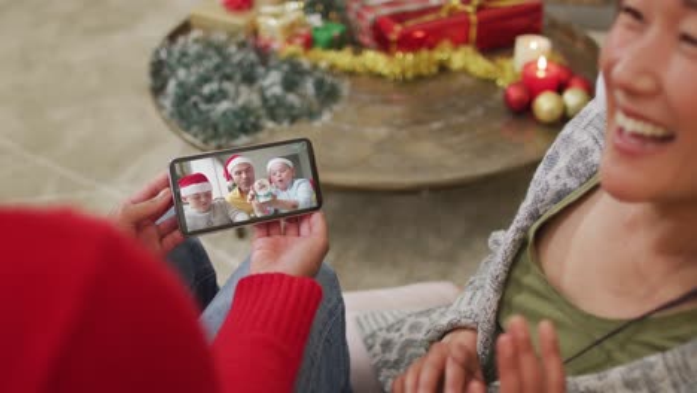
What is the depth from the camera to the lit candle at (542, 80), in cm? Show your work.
Edge pixels: (540, 56), (540, 92)
Physical size across the view: about 8.5 cm
Size in the image = 92 - 56 = 36 px
Focal length: about 730 px
Distance from the camera = focal length * physical size / size in the image = 730 * 8.5 / 36 = 172.4 cm
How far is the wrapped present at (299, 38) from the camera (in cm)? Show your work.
Edge pixels: (286, 40), (313, 40)
Physical size across the view: about 6.9 cm
Size in the image = 313 - 286 = 27 px
Distance from the camera = focal length * physical size / size in the image = 730 * 6.9 / 27 = 186.6 cm
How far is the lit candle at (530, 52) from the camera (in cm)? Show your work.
Edge pixels: (513, 52), (551, 52)
Physical size across the view: about 9.2 cm
Size in the image = 551 - 513 = 38 px
Distance from the camera = focal length * physical size / size in the image = 730 * 9.2 / 38 = 176.7 cm
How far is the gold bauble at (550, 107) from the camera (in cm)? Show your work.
Edge pixels: (531, 107), (564, 107)
Physical size across the view: about 7.4 cm
Size in the image = 564 - 531 = 33 px
Distance from the camera = focal length * physical size / size in the image = 730 * 7.4 / 33 = 163.7 cm
